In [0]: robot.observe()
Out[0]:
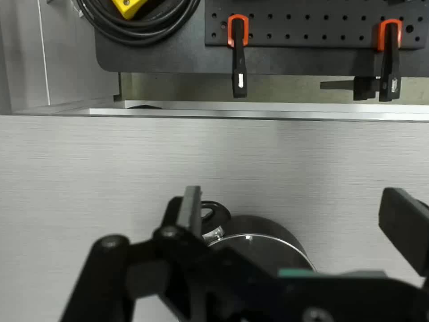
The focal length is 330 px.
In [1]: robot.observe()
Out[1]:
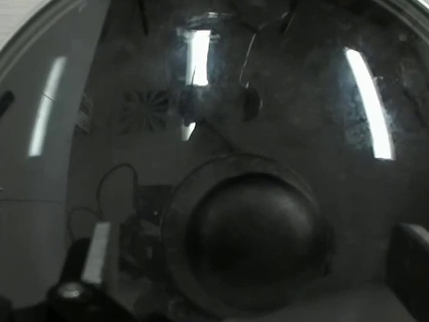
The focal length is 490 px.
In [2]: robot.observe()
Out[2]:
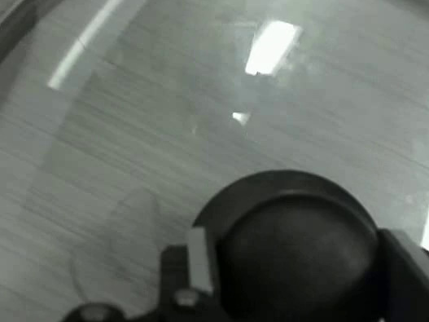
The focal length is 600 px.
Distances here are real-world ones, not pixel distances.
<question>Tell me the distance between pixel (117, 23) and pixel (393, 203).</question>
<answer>about 4.6in</answer>
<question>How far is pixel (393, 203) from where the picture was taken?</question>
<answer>about 8.3in</answer>
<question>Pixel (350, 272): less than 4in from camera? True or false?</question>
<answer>false</answer>
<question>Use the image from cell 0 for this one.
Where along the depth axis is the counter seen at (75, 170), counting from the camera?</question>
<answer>about 24.8in</answer>
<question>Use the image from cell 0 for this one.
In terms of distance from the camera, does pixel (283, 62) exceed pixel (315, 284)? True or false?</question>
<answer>true</answer>
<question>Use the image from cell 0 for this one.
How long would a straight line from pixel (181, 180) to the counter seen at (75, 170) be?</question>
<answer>about 7.8in</answer>
